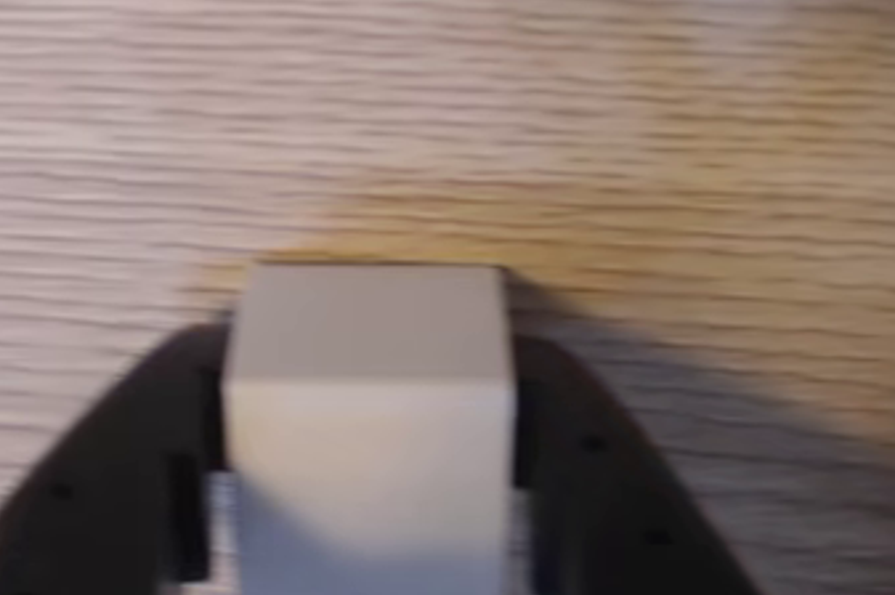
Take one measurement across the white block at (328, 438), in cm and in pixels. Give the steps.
Real size ≈ 2.8 cm
Edge pixels: (223, 436), (512, 442)
Apparent size = √((512 − 223)² + (442 − 436)²) = 289 px
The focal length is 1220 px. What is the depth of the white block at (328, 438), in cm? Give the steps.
Depth = focal length × real size ÷ apparent size = 1220 × 2.8 ÷ 289 = 11.8 cm
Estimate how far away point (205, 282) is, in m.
0.135
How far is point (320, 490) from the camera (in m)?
0.118
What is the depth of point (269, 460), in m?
0.117
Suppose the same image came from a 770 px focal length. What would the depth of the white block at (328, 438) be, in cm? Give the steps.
Depth = focal length × real size ÷ apparent size = 770 × 2.8 ÷ 289 = 7.5 cm
